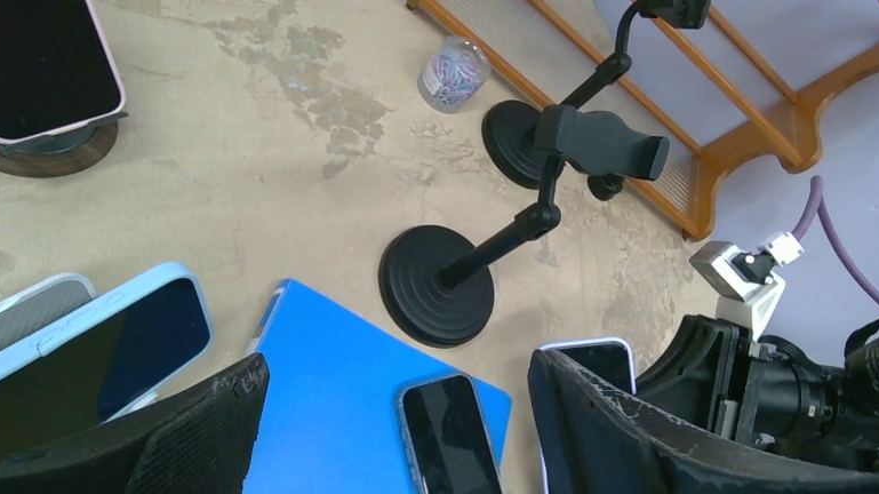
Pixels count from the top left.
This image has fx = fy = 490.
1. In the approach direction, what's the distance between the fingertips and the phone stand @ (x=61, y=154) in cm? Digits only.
19.1
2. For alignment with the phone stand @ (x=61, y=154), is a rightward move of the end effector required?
Nope
